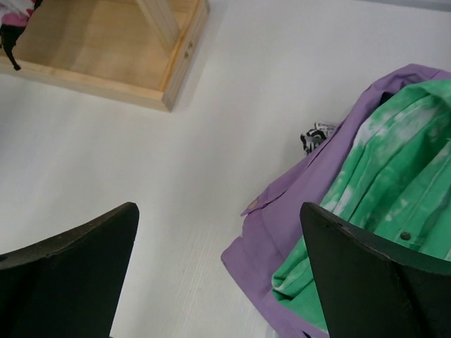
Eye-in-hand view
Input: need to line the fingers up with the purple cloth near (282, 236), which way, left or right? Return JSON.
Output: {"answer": "right"}
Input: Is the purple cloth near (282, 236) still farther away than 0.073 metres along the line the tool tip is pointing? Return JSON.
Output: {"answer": false}
